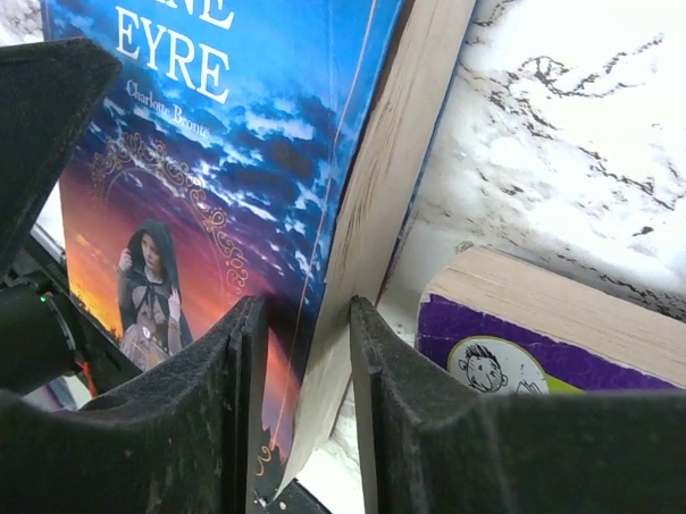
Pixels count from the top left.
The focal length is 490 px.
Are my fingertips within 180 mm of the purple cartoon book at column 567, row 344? yes
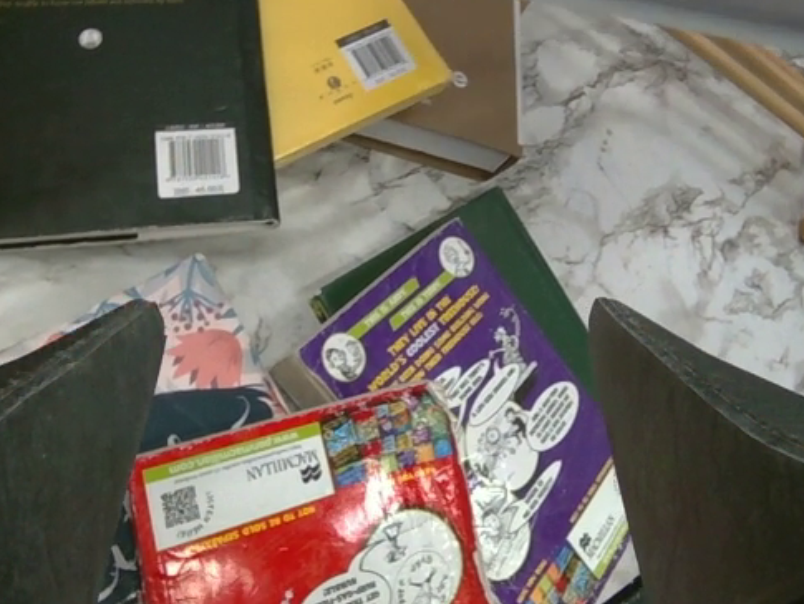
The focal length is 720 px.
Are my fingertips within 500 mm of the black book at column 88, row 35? yes
